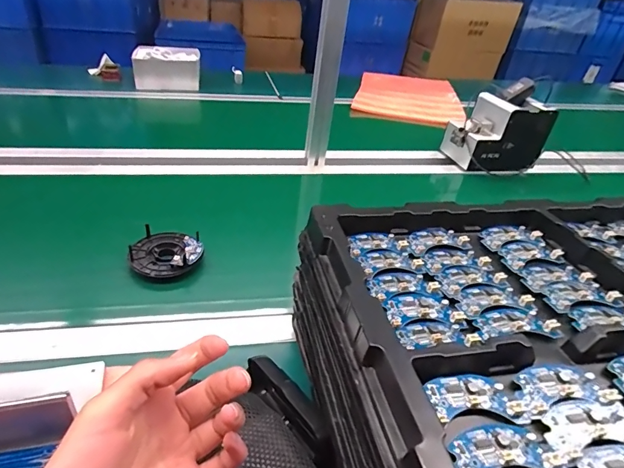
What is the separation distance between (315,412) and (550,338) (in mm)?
193

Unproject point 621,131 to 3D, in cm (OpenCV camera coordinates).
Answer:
(113.4, -37.8, 156.9)

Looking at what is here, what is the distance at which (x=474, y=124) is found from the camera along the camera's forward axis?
36.23 inches

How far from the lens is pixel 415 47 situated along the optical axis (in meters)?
2.617

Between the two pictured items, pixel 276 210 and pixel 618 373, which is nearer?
pixel 618 373

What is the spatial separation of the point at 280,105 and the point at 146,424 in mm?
1196

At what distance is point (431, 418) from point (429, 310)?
0.350 feet

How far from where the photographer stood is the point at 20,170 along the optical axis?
2.444 feet

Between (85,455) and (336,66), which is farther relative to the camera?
(336,66)

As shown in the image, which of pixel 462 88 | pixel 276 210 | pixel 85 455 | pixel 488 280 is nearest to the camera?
pixel 85 455

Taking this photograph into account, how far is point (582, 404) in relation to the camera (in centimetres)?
26.2

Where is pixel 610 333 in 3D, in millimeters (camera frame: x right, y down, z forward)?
(203, 69, 291)

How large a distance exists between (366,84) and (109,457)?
4.945 ft

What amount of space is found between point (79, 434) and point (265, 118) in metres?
1.252

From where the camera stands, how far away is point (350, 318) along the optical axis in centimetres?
29.1

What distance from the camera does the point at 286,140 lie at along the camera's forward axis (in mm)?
1383

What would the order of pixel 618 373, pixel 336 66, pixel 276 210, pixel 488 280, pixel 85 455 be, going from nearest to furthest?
pixel 85 455, pixel 618 373, pixel 488 280, pixel 336 66, pixel 276 210

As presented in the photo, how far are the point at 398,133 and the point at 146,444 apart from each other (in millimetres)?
1197

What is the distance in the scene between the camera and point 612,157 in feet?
3.673

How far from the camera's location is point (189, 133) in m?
1.388

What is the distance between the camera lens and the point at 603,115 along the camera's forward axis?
1487 millimetres

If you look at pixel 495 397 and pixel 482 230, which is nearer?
pixel 495 397

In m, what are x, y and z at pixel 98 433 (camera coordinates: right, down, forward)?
(-0.096, 0.089, 0.167)
